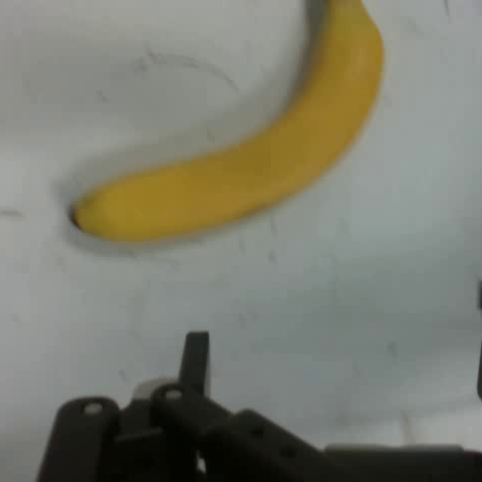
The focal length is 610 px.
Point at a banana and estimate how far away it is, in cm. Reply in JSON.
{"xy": [248, 162], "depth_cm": 31.1}
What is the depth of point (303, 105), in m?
0.315
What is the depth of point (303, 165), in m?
0.314
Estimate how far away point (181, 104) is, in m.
0.326
